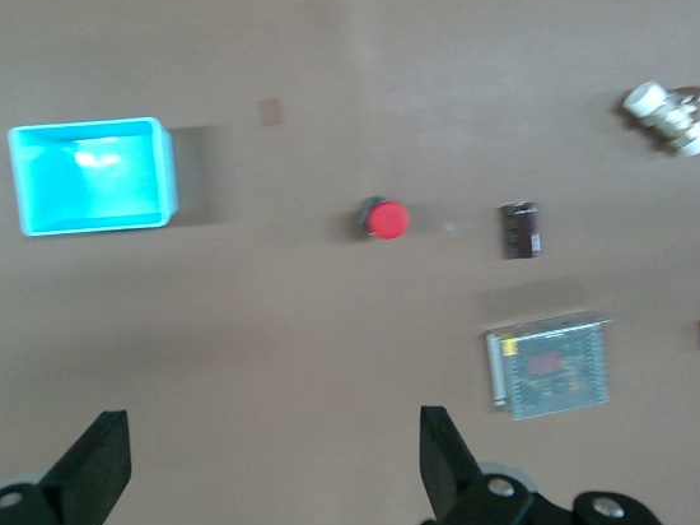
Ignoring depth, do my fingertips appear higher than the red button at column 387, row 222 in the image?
no

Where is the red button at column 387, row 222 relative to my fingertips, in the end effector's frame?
right 3.5 inches / up 1.7 inches / forward 13.4 inches

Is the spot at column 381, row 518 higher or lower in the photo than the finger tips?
lower

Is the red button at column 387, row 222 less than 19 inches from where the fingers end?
yes

